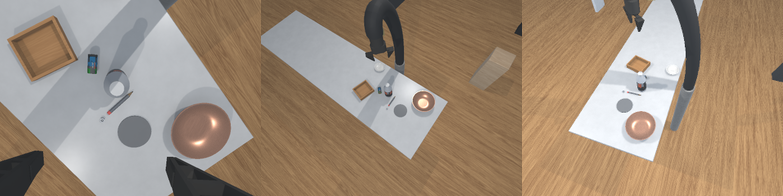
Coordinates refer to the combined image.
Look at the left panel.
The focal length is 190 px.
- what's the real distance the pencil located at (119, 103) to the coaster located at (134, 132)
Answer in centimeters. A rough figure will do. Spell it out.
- ten centimetres
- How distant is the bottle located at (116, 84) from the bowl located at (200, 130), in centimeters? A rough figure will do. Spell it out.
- thirty-four centimetres
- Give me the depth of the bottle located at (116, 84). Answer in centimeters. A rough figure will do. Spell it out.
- thirty-nine centimetres
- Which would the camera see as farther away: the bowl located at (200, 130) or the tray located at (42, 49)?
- the bowl
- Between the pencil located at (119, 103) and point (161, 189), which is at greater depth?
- point (161, 189)
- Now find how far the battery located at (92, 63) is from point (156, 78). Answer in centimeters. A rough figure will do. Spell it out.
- eighteen centimetres
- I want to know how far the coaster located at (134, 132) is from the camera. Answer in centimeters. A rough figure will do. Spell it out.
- fifty-seven centimetres
